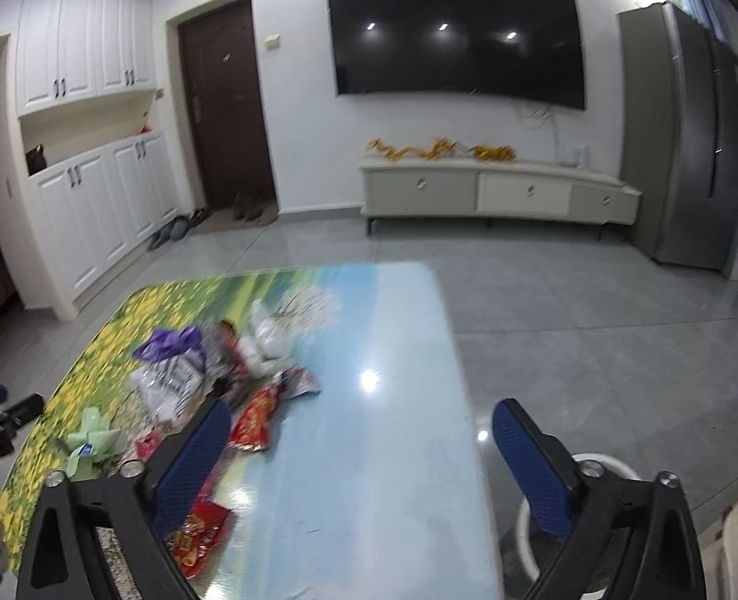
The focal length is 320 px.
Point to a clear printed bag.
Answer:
[169,385]

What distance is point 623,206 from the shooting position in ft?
4.899

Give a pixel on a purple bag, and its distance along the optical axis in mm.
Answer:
(171,345), 297 mm

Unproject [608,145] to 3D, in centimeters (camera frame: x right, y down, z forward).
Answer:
(162.5, -105.9, 153.9)

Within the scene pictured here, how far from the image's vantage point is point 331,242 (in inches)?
69.97

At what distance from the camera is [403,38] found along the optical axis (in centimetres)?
133.8

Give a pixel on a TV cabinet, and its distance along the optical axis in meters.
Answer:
(496, 191), 1.599 meters

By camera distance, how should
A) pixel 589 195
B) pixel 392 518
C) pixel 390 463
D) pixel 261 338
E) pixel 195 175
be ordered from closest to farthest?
pixel 392 518 → pixel 390 463 → pixel 261 338 → pixel 589 195 → pixel 195 175

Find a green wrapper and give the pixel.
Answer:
(90,434)

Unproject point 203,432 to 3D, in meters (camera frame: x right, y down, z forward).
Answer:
(-0.050, 0.040, 0.082)

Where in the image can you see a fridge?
(690, 146)

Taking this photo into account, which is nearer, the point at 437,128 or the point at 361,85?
the point at 361,85

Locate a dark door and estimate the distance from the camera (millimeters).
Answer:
[225, 103], 2158 millimeters

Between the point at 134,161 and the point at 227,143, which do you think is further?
the point at 227,143

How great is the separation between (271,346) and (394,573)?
0.256 metres

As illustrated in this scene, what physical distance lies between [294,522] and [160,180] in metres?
2.864

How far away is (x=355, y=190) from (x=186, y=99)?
188.8 centimetres

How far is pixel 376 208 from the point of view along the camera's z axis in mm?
1707

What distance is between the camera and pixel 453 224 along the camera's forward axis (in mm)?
1908

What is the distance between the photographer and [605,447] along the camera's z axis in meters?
0.608

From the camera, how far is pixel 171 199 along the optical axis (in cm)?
233.8

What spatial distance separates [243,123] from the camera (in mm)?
2249

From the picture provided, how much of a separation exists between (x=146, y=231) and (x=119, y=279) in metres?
0.512
